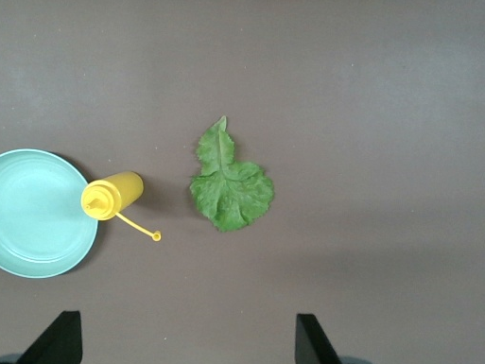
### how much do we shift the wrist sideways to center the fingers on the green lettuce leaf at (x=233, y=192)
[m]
0.042 right

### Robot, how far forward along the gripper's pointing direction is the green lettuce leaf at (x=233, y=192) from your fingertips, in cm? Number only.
39.5

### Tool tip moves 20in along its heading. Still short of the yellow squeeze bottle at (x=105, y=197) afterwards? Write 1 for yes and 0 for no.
0

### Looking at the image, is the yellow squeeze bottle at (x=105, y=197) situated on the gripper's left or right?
left

